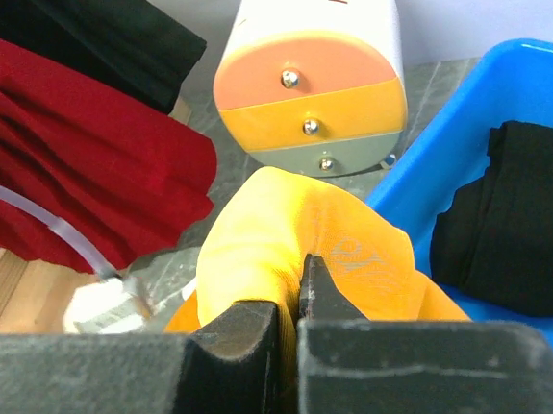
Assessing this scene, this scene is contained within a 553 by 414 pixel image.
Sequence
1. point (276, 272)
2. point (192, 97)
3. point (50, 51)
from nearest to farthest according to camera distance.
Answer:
point (276, 272), point (50, 51), point (192, 97)

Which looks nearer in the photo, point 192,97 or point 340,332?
point 340,332

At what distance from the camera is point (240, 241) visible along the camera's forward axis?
4.92 inches

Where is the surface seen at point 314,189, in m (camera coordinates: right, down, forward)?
(0.014, -0.006, 0.152)

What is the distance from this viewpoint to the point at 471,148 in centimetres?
51.2

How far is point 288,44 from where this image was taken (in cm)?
43.3

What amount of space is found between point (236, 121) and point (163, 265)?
0.26 metres

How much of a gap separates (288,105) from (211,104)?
14.88 inches

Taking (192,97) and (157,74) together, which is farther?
(192,97)

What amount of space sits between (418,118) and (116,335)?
2.154 feet

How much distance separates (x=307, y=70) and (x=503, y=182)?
0.25 meters

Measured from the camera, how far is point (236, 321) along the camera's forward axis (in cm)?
8.6

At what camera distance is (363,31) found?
430 mm

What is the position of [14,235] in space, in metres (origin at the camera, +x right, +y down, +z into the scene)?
(-0.393, 0.044, 0.668)

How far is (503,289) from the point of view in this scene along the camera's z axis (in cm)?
40.8

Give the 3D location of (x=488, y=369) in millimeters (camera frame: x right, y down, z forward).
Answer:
(16, 12, 30)

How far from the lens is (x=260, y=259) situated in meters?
0.12

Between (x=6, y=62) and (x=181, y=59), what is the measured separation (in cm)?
17.1

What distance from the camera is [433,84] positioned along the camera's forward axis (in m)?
0.66

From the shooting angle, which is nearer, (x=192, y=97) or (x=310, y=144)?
(x=310, y=144)

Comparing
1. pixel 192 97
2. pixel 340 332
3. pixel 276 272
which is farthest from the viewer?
pixel 192 97

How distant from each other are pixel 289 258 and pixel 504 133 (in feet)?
1.46

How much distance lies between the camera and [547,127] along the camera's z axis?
456mm
